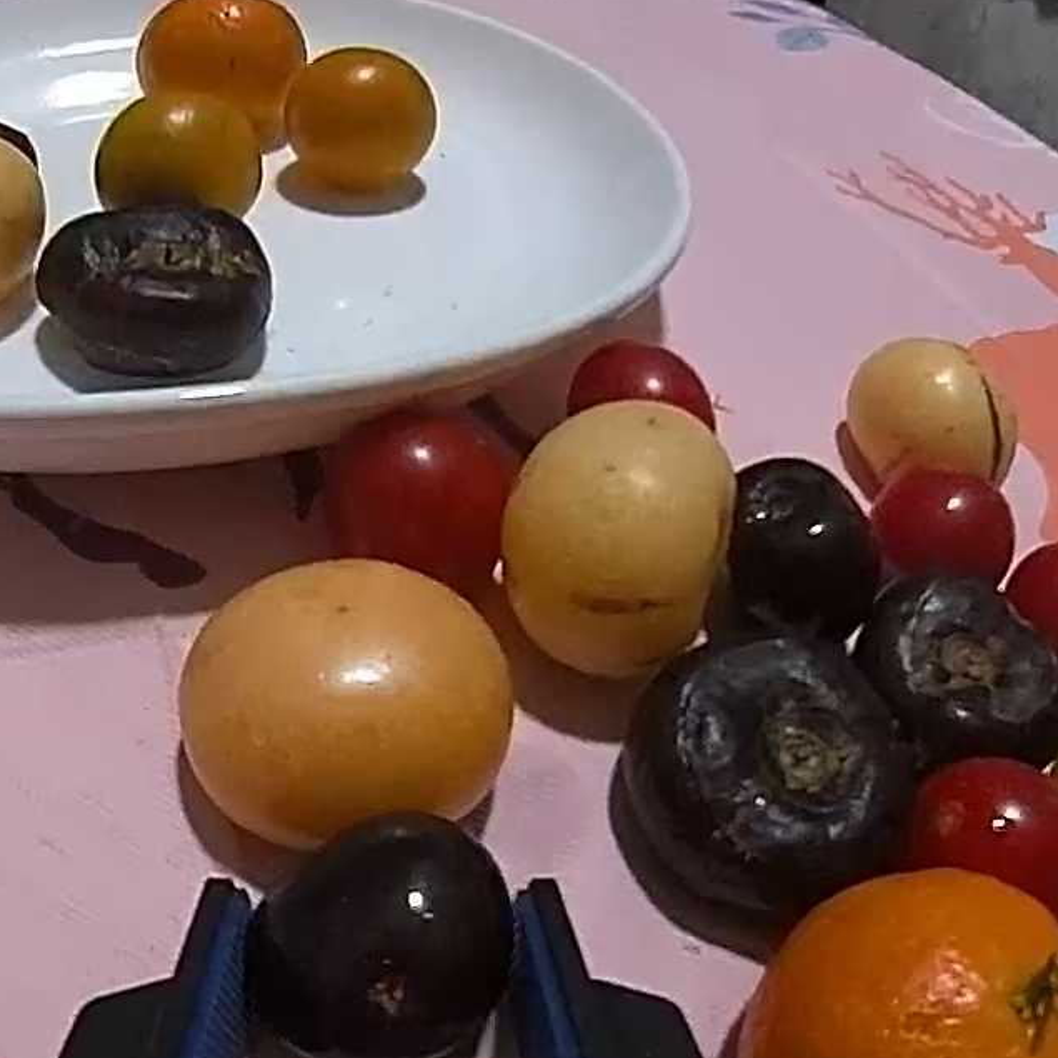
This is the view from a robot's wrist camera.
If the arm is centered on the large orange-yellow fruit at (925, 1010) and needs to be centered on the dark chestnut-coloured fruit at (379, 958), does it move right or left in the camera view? left
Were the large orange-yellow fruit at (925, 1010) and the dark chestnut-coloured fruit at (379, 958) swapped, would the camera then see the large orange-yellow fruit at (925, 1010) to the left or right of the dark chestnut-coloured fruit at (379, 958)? left
